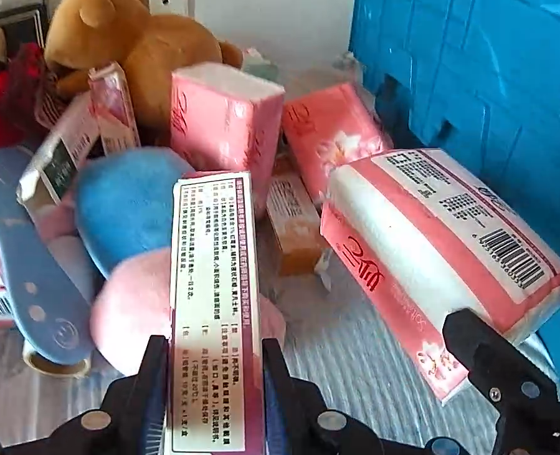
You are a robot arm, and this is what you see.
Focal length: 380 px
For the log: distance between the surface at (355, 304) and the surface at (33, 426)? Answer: 25.4 cm
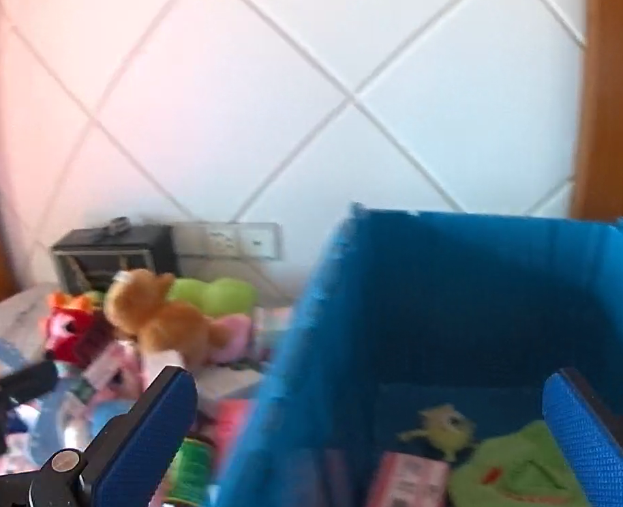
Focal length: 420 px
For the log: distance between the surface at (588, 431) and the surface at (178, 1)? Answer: 90.8 cm
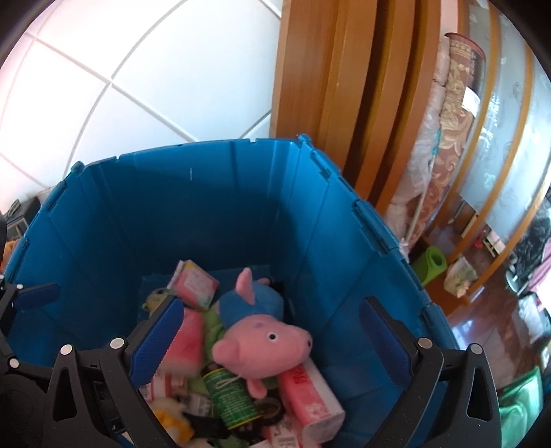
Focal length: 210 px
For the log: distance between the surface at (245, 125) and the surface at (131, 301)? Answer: 52.6 cm
